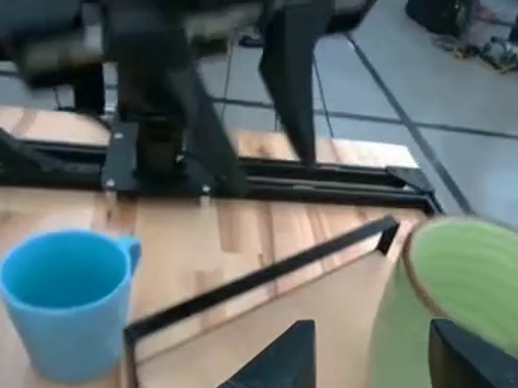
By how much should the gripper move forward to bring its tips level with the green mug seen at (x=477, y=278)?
0.140m.

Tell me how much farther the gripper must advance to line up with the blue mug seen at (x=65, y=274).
0.272m.

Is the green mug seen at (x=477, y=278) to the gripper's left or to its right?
Right.

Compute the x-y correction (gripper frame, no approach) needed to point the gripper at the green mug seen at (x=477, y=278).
0.066m right / 0.047m down.

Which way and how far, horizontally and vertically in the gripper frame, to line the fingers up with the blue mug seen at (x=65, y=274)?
0.230m left / 0.100m down.

